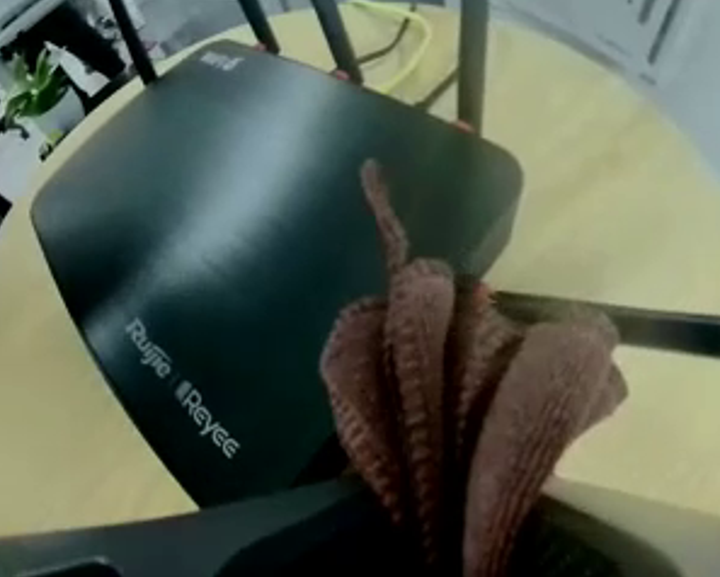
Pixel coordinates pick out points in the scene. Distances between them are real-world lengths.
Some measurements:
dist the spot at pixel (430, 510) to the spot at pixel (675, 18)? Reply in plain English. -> Straight line: 53.1 cm.
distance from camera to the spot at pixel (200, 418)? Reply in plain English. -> Around 13.1 cm.
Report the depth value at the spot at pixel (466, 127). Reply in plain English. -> The camera is 15.8 cm from the spot at pixel (466, 127).
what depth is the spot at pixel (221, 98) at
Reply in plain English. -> Around 19.9 cm.
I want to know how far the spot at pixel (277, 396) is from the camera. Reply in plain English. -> About 14.0 cm from the camera.
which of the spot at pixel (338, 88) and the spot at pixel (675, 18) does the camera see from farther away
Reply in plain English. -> It would be the spot at pixel (675, 18).
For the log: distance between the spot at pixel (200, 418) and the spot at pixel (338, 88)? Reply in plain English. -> roughly 16.2 cm
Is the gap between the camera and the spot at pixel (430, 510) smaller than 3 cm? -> Nope
